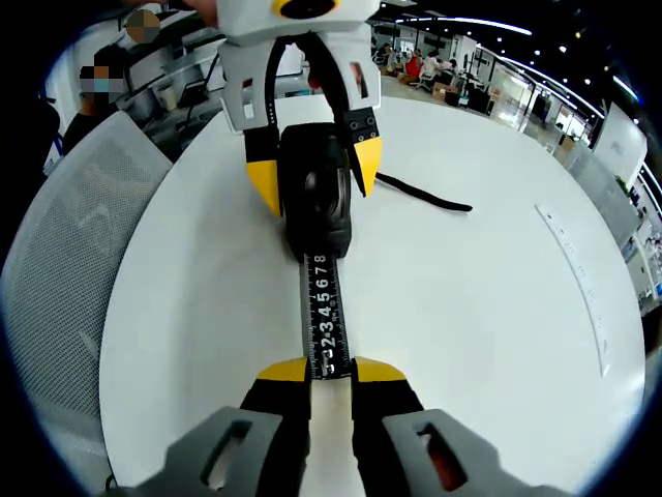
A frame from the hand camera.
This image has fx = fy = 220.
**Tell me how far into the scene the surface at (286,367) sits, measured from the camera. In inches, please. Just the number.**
3.6

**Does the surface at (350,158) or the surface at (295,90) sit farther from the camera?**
surface at (295,90)

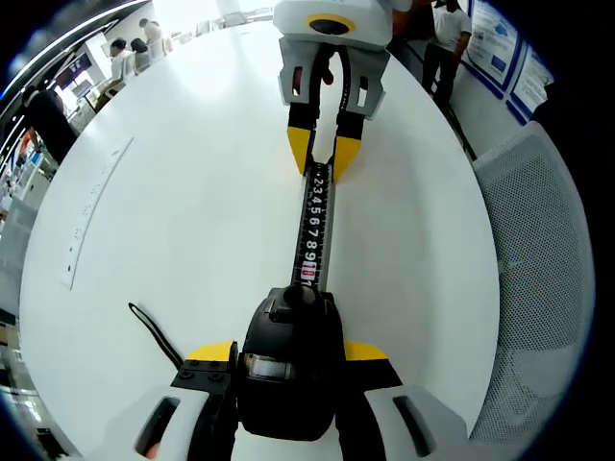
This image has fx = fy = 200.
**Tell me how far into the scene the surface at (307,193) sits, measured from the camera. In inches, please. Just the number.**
6.8

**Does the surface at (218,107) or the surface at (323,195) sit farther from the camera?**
surface at (218,107)

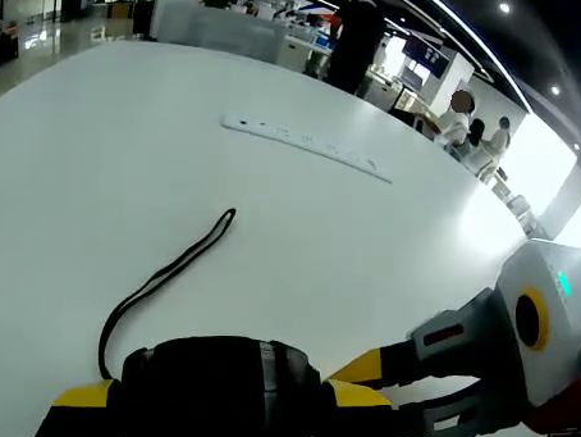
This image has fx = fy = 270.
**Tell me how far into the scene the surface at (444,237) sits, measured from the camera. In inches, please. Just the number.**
14.3

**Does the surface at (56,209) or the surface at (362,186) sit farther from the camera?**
surface at (362,186)

